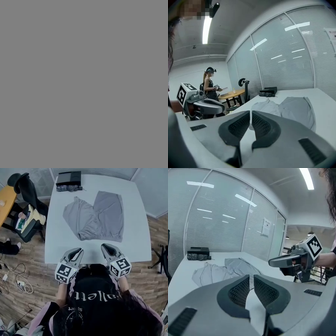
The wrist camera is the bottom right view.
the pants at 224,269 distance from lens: 44 centimeters
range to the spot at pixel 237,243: 112 centimeters
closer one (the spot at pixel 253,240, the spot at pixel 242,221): the spot at pixel 242,221
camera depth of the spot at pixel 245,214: 102 centimeters
